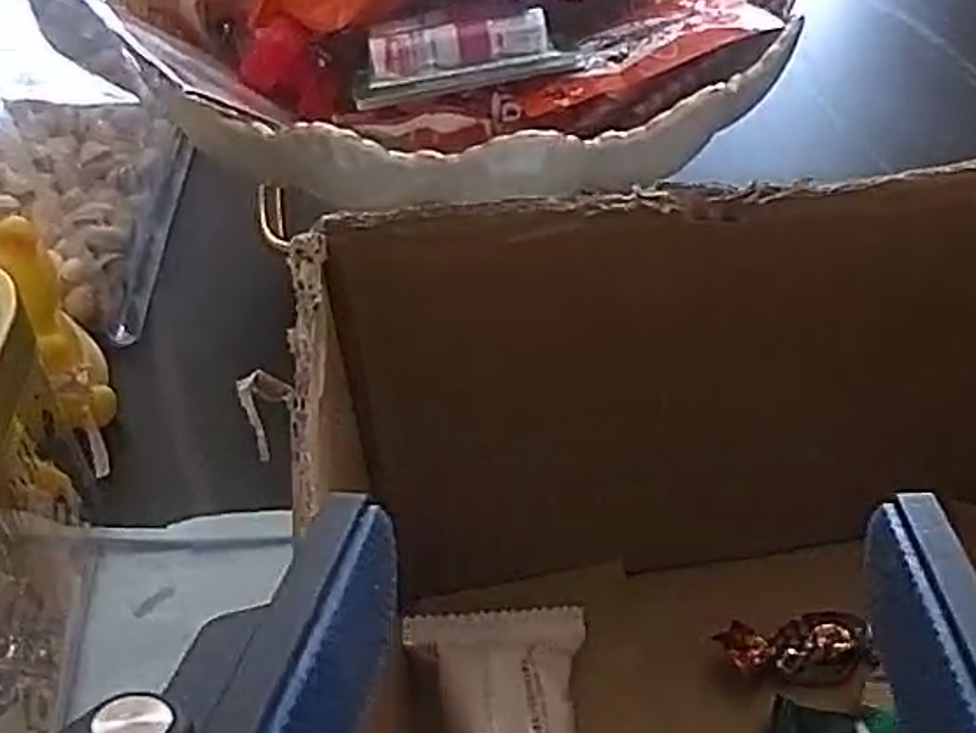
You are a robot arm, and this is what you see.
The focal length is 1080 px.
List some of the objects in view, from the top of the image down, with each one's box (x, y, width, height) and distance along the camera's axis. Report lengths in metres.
- red snack packet: [238, 16, 105, 105]; 0.391 m
- white snack bowl: [173, 18, 631, 194]; 0.331 m
- red snack packet: [333, 103, 163, 51]; 0.381 m

